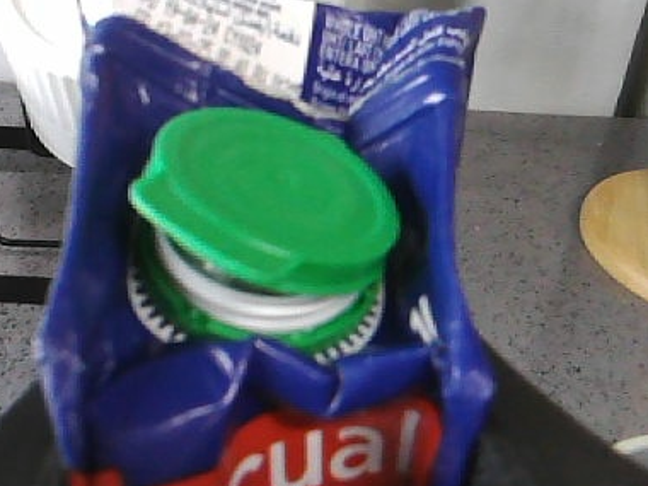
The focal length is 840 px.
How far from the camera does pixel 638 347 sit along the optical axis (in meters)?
0.376

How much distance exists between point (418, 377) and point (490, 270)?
0.317 m

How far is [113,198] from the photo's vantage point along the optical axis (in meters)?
0.102

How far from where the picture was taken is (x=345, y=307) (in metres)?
0.101

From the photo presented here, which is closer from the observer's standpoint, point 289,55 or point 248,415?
point 248,415

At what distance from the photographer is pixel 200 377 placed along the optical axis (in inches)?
3.62

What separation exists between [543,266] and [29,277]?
23.9 cm

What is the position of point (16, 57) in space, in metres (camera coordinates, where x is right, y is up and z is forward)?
(-0.102, 0.061, 0.270)

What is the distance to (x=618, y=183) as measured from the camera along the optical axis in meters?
0.464

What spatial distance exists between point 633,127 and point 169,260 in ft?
1.658

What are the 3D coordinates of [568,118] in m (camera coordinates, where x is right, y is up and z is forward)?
(0.159, 0.081, 0.550)

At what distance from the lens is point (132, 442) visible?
8.7cm

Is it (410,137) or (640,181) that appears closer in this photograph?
(410,137)

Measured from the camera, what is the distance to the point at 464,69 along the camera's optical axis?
4.84 inches

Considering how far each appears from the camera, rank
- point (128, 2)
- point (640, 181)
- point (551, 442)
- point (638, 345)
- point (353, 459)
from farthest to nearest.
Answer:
1. point (640, 181)
2. point (638, 345)
3. point (128, 2)
4. point (353, 459)
5. point (551, 442)

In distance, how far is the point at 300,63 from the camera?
0.127 meters

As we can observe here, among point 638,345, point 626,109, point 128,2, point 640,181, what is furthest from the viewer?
point 626,109

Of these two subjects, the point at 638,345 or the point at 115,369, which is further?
the point at 638,345

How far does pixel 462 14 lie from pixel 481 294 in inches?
10.74

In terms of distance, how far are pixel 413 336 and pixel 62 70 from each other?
19.8 cm

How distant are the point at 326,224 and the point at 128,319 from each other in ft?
0.083

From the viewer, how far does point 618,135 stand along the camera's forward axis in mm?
536

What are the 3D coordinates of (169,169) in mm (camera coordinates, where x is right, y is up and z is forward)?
(-18, 8, 97)
